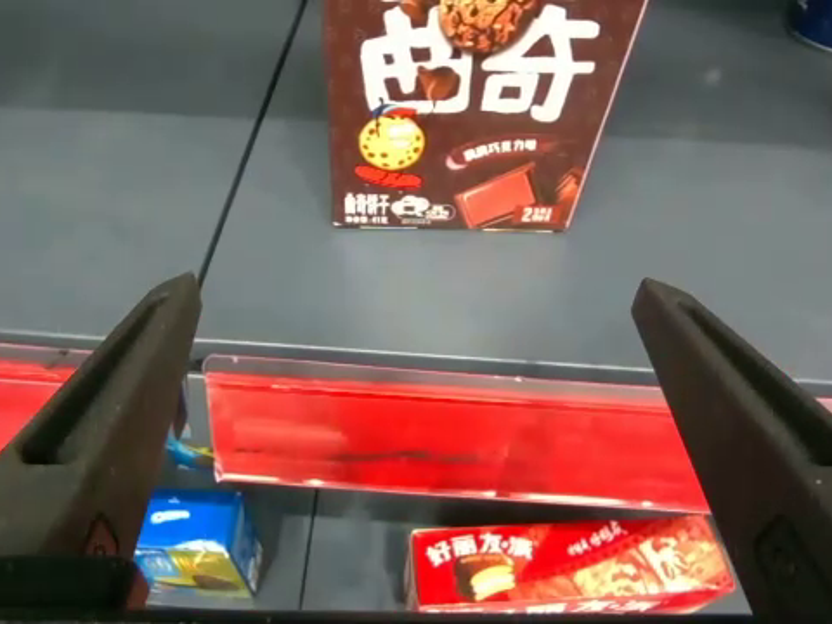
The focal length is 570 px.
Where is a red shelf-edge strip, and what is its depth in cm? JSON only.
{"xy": [435, 441], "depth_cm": 19.1}
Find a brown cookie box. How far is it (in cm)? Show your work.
Pixel: (463, 113)
Edges: (330, 116), (607, 116)
Apparent span = 607 - 330 = 277 px
Actual span ≈ 9.1 cm
Distance from the camera = focal length × actual span / apparent span = 570 × 9.1 / 277 = 18.7 cm
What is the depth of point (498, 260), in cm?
21.4
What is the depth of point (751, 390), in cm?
9.0
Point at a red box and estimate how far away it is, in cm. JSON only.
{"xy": [574, 564], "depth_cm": 45.6}
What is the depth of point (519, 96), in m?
0.181
